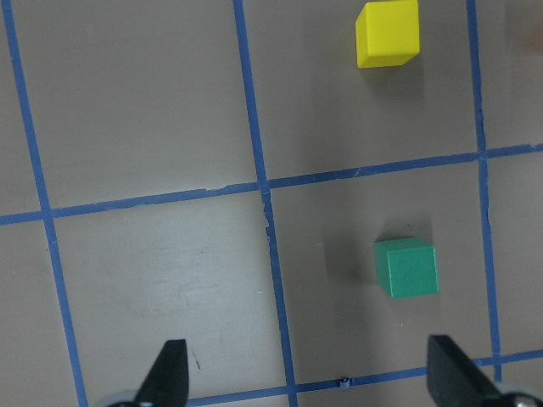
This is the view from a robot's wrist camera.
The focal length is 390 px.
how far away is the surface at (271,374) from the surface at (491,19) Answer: Approx. 18.0 inches
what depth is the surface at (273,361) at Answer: Approx. 17.7 inches
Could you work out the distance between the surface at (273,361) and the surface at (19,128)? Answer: Approx. 14.9 inches
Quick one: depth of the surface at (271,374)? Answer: Approx. 17.8 inches
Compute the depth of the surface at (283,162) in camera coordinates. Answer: Approx. 16.8 inches
